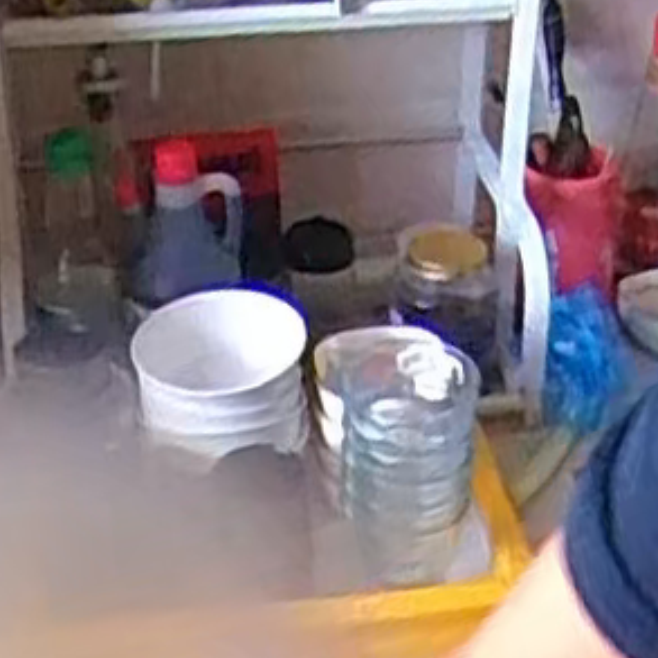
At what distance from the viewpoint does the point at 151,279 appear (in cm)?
103.5

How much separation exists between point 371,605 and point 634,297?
0.480 m

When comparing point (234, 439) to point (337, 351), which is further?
point (337, 351)

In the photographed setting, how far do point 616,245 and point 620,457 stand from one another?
33.98 inches

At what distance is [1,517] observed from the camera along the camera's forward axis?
862 millimetres

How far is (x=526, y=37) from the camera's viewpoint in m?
1.050

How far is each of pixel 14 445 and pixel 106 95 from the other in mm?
292

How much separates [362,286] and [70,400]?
373 mm

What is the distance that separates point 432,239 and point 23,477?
1.251ft

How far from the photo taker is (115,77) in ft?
3.311

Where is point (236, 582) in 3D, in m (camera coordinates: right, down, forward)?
(-0.060, 0.164, 0.919)

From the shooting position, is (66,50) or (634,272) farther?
(634,272)

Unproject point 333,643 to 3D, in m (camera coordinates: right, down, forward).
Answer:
(0.003, 0.190, 0.859)

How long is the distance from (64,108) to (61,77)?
1.44 inches

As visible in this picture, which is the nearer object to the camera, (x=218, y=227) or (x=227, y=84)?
(x=218, y=227)

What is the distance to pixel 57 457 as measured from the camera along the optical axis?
34.24 inches

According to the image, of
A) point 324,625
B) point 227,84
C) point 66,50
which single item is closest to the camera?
point 324,625

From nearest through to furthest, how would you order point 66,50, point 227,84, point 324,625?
point 324,625
point 66,50
point 227,84

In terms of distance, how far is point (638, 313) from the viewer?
118.2 centimetres

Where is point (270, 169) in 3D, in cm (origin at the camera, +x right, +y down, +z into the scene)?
(-4.8, -13.1, 115.1)

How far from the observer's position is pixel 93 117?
1041 mm

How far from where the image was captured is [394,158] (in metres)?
1.199

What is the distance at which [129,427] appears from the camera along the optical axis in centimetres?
88.7
